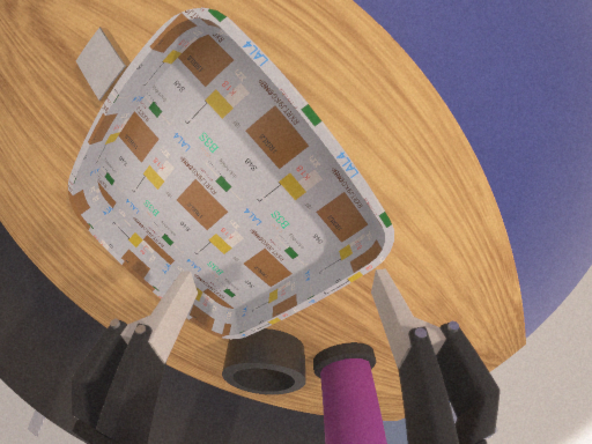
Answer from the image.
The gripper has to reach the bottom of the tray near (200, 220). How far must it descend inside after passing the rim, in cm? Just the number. 3
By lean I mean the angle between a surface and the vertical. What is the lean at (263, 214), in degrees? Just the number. 90
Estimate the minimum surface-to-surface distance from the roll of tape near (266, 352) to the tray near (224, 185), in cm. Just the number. 4
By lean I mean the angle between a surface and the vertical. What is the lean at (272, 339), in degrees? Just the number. 0
